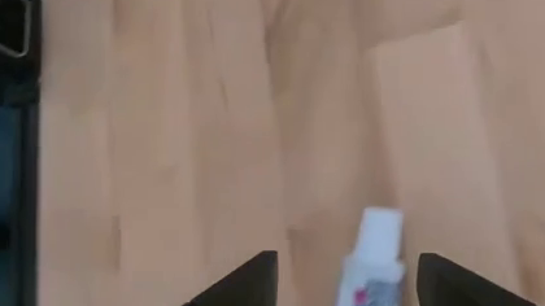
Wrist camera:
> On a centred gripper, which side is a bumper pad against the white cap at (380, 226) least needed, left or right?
Left
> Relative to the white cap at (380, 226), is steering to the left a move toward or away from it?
Away from
